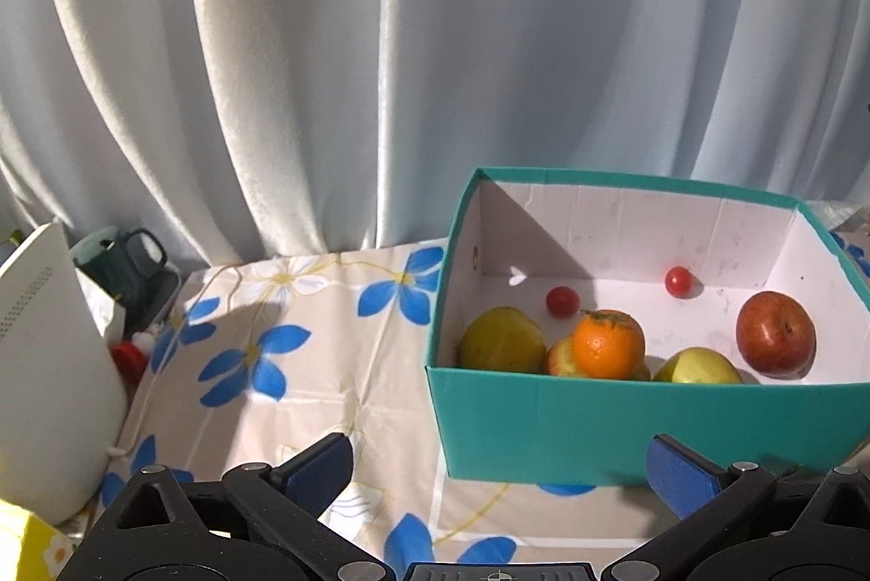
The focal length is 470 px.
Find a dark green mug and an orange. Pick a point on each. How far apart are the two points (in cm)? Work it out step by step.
Dark green mug: at (115, 258), depth ≈ 35.2 cm
Orange: at (608, 340), depth ≈ 24.0 cm
Gap in the image plane ≈ 45.4 cm
Depth gap = 35.2 − 24.0 = 11.2 cm
Distance = √(gap in the image plane² + depth gap²) = √(45.4² + 11.2²) = 46.8 cm
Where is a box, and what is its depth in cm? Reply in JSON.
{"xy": [529, 230], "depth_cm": 38.5}
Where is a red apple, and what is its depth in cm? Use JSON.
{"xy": [777, 337], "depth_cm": 30.3}
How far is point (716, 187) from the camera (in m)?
0.339
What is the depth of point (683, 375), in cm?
26.8
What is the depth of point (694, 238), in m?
0.376
